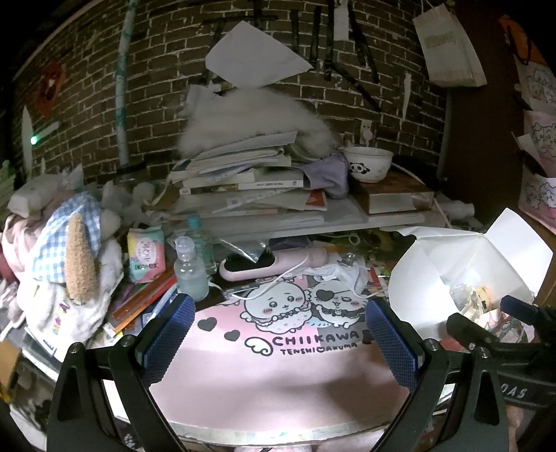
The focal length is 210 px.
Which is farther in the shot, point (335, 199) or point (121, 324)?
point (335, 199)

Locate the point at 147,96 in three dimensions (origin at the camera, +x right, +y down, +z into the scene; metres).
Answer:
(-0.432, -0.468, 0.498)

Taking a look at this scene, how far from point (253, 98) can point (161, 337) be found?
0.517 metres

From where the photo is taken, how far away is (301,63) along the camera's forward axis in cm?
48.5

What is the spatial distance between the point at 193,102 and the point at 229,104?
0.401 ft

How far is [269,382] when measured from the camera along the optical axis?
0.215 meters

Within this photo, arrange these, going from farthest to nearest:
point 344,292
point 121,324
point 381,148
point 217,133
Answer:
point 381,148
point 217,133
point 344,292
point 121,324

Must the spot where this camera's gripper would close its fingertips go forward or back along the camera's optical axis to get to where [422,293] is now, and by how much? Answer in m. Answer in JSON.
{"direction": "forward", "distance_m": 0.058}

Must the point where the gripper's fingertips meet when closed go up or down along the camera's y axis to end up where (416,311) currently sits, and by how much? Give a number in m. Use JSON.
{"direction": "down", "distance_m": 0.044}

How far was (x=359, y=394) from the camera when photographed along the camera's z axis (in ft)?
0.634

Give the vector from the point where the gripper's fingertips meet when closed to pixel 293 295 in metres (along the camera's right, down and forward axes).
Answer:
(0.027, 0.060, 0.213)

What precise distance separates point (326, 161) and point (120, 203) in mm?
463

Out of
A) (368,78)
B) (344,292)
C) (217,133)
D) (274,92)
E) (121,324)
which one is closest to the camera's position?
(121,324)

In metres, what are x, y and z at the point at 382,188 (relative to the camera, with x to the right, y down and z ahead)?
(0.208, -0.096, 0.380)

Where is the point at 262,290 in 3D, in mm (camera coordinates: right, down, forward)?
(-26, 89, 349)

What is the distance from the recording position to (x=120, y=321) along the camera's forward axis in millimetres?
241

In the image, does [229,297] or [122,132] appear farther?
[122,132]

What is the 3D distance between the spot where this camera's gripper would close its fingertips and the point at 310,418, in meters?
0.176

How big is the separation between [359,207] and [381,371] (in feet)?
1.015

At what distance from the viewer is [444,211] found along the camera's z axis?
39.8 centimetres

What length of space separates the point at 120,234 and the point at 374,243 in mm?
515

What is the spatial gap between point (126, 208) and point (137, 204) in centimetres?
3.1

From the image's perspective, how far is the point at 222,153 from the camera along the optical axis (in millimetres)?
394

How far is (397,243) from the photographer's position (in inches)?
17.05

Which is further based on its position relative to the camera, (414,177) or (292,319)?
(414,177)

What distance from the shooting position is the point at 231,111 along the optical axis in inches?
16.46

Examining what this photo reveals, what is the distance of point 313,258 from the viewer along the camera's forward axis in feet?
1.262
